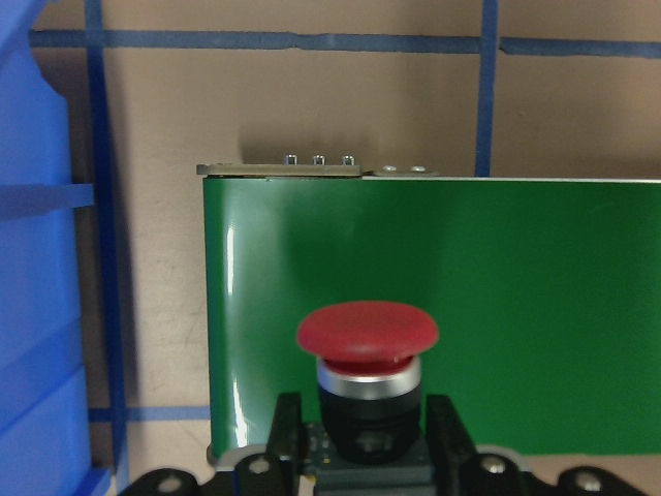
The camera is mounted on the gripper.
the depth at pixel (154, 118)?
29.5 cm.
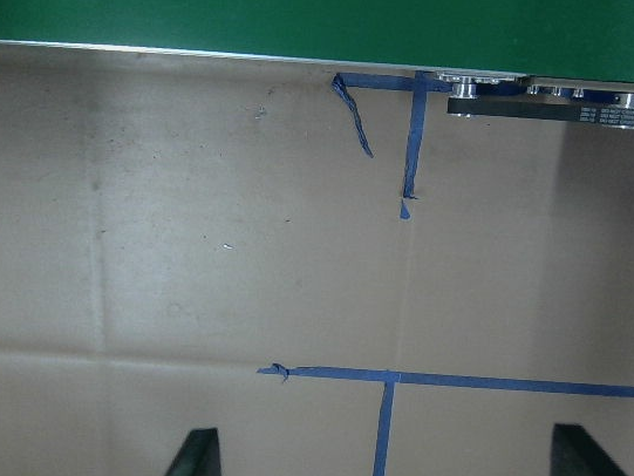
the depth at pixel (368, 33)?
32.7 cm.
